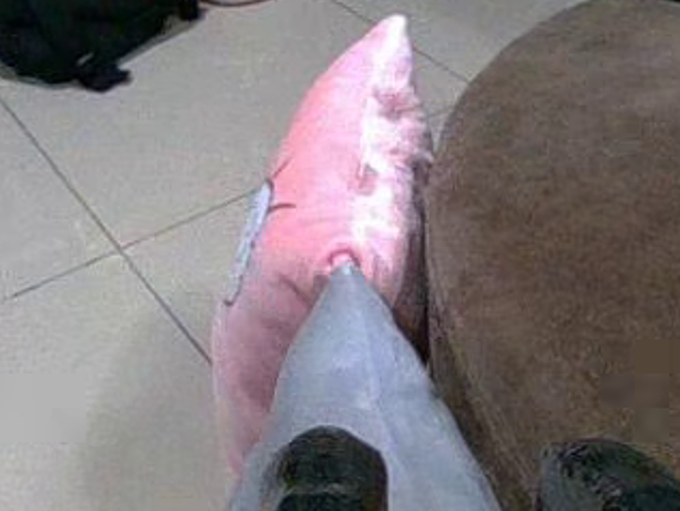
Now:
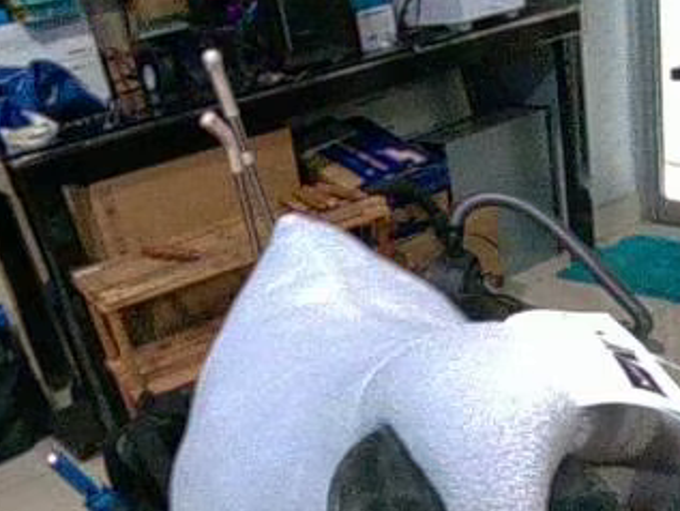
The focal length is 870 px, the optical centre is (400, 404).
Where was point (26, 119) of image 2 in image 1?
out of view
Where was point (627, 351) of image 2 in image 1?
moved
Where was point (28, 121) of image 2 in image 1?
out of view
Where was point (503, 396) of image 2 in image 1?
moved
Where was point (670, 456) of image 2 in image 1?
on the gripper
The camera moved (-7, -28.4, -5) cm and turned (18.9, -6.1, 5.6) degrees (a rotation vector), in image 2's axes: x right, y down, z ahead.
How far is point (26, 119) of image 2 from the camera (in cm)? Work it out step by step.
In image 1: out of view, so can't triangulate
Estimated depth ~ 159.7 cm
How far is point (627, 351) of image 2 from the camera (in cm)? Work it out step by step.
In image 1: it moved, so can't triangulate
Estimated depth ~ 10.2 cm
